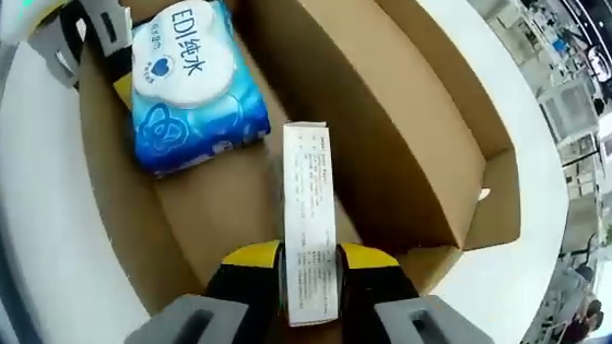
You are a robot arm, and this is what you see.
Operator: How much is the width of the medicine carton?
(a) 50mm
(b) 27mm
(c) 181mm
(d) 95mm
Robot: b
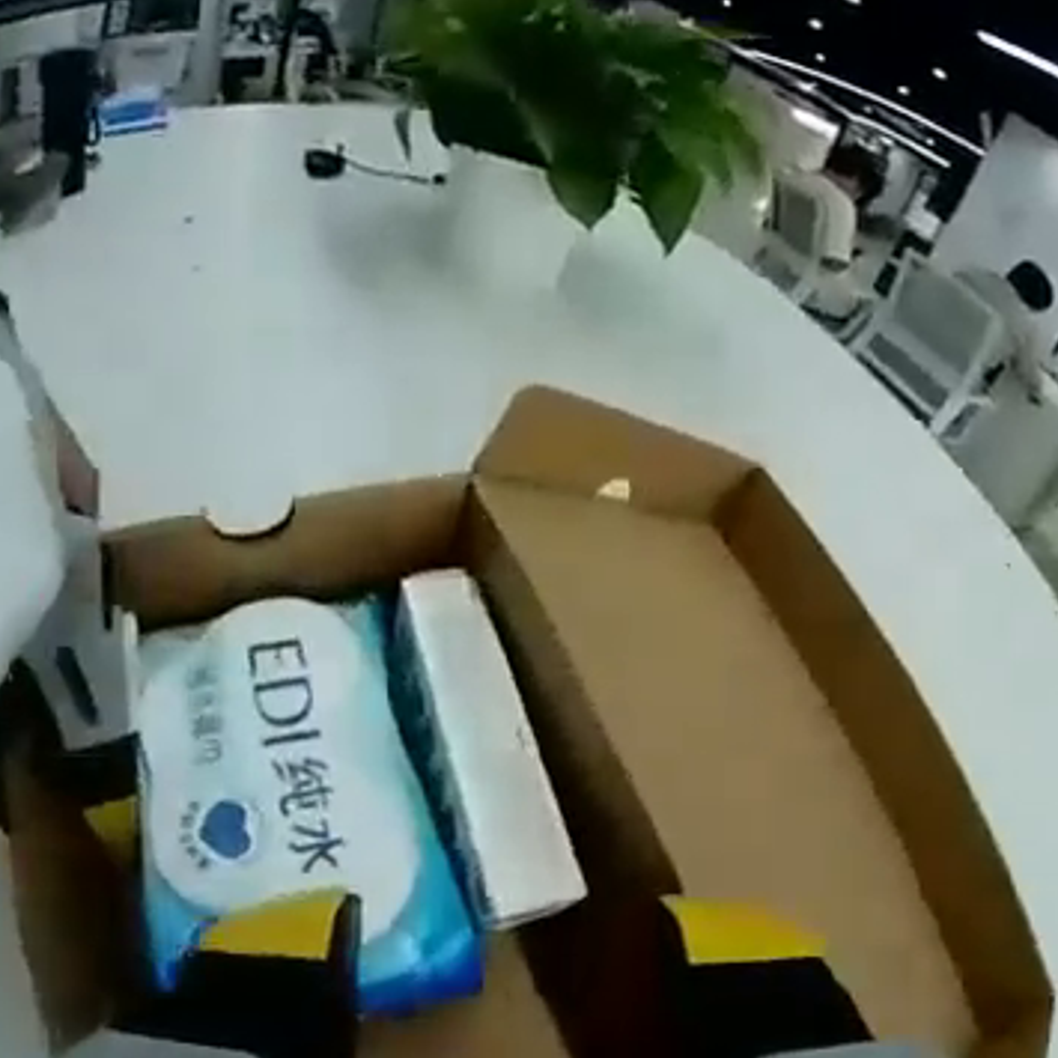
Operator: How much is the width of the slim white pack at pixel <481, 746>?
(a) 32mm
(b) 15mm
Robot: a
